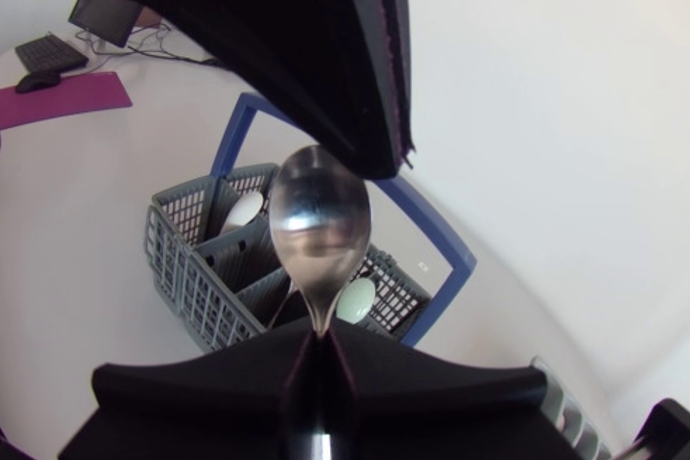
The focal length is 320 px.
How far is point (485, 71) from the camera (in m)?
0.60
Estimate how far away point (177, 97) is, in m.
0.64
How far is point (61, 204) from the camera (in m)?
0.31
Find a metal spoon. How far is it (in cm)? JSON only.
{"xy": [319, 213], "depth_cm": 8.3}
